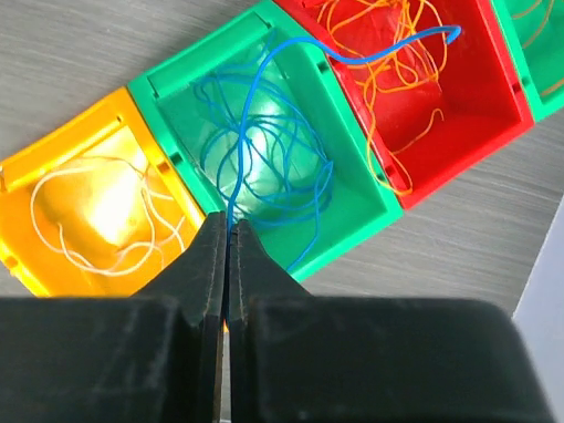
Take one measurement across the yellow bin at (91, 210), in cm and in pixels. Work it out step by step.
Physical span ≈ 12.1 cm
Opposite edges: (6, 265), (170, 163)
Apparent span = √((170 − 6)² + (265 − 163)²) = 193 px
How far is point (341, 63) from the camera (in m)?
0.284
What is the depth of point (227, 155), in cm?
35.9
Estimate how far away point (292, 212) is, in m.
0.374
